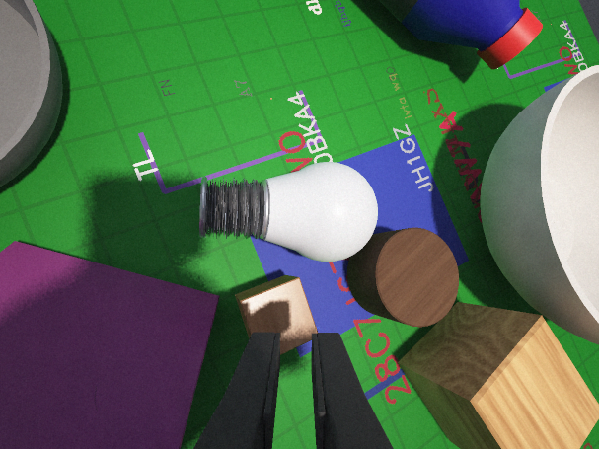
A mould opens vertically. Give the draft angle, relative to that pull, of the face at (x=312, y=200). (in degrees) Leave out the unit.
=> 60
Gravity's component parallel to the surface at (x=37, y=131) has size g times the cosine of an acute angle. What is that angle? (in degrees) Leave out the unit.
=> 5
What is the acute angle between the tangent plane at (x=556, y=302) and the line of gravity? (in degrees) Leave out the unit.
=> 6
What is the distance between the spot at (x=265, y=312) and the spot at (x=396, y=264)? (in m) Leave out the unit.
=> 0.060
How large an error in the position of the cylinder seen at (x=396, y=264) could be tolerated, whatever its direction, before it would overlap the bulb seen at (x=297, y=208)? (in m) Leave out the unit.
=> 0.006
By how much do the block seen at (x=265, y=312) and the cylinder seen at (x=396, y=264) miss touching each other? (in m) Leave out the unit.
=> 0.030
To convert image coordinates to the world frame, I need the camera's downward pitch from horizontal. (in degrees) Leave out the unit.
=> 73
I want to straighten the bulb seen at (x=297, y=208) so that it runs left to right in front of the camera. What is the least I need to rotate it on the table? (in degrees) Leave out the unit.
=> 0
